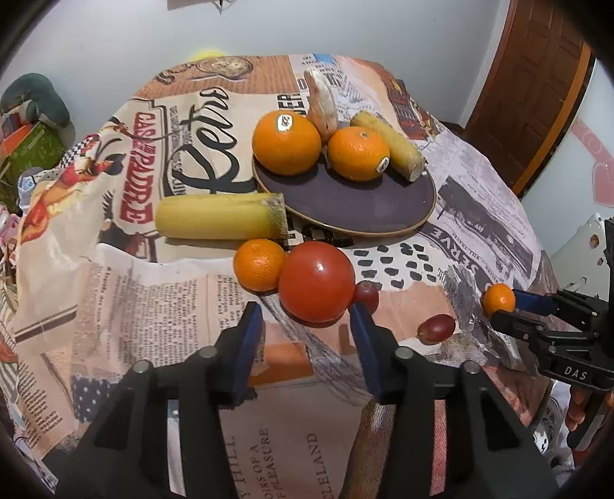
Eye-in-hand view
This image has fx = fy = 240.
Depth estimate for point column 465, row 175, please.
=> 28.0 centimeters or so.
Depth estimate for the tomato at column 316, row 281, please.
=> 12.9 centimeters or so.
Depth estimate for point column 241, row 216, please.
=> 15.3 centimeters or so.
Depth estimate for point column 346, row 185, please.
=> 23.0 centimeters or so.
